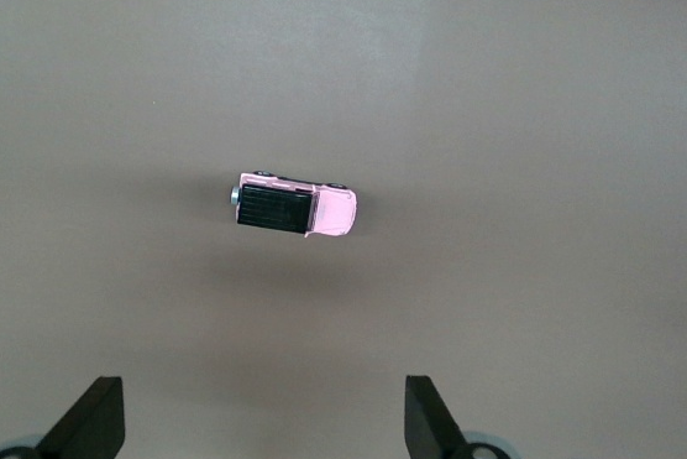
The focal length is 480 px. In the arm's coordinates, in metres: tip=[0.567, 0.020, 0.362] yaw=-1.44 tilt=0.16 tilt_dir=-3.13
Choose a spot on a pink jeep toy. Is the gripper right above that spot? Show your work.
Pink jeep toy: pixel (273, 202)
Where the gripper would land: (290, 186)
Gap right in the image ~ -0.017 m
Gap up in the image ~ -0.013 m
Image right, in the arm's axes = (cos(yaw), sin(yaw)) = (cos(-1.44), sin(-1.44)) = (0.130, -0.991)
Image up, in the arm's axes = (-sin(yaw), cos(yaw)) = (0.991, 0.130)
Move = gap right * image right + gap up * image up = -0.017 * (0.130, -0.991) + (-0.013) * (0.991, 0.130) = (-0.015, 0.015) m
Goal = tip + move = (0.567, 0.020) + (-0.015, 0.015) = (0.552, 0.035) m
Length of the move = sqrt((-0.015)**2 + 0.015**2) = 0.021 m
Lined up (within 0.02 m)? 0.021 >= 0.02, so no
